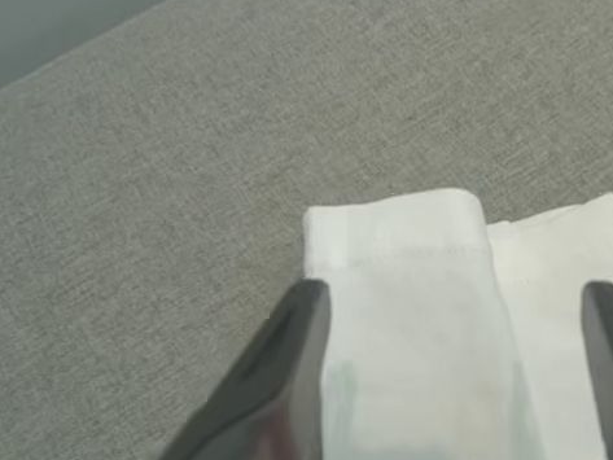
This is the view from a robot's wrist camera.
**Question:** In this picture, how far from the camera is pixel (267, 68)? Give it in mm.
**Answer:** Somewhere near 248 mm.

**Question:** What's the camera's distance to pixel (101, 201)? Give it in mm.
**Answer:** Roughly 233 mm.

**Question:** How far is pixel (39, 285) from me, looking through this camera? Give it in mm.
**Answer:** Its depth is about 223 mm.

